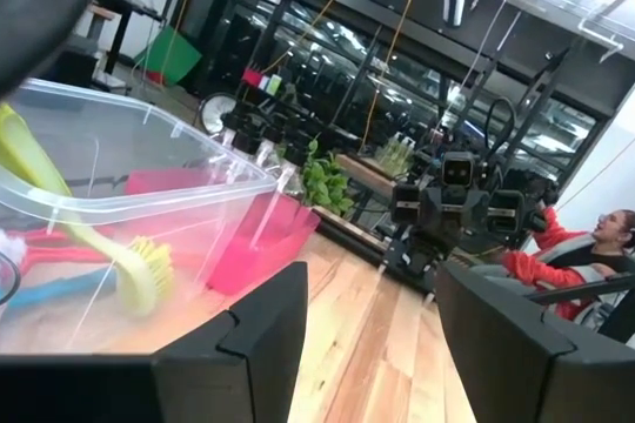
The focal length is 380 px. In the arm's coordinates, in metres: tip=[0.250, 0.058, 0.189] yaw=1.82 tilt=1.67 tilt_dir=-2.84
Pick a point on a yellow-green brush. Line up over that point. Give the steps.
Yellow-green brush: pixel (6, 141)
Going straight down, the gripper lands: below the image
Gap right in the image ≈ -0.161 m
Gap up in the image ≈ 0.071 m
Image right, in the arm's axes = (cos(yaw), sin(yaw)) = (cos(1.82), sin(1.82)) = (-0.247, 0.969)
Image up, in the arm's axes = (-sin(yaw), cos(yaw)) = (-0.969, -0.247)
Move = gap right · image right + gap up · image up = -0.161 · (-0.247, 0.969) + 0.071 · (-0.969, -0.247) = (-0.029, -0.174) m
Goal = tip + move = (0.250, 0.058) + (-0.029, -0.174) = (0.221, -0.116) m
Length of the move = √((-0.029)² + (-0.174)²) = 0.176 m
Lined up already (within 0.02 m)? 0.176 ≥ 0.02, so no
